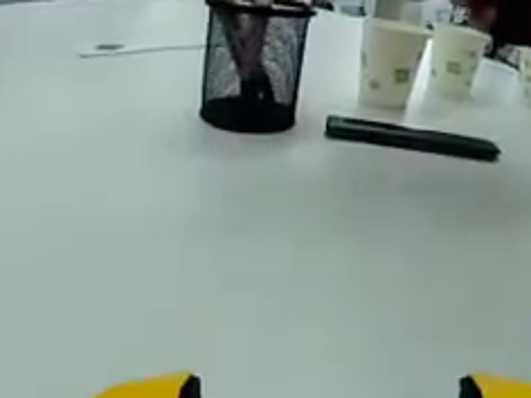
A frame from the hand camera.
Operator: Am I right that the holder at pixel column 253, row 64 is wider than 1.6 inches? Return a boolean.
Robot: true
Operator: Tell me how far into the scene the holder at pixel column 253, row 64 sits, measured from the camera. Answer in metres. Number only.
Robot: 0.347
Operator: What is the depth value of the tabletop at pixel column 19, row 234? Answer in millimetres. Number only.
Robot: 207
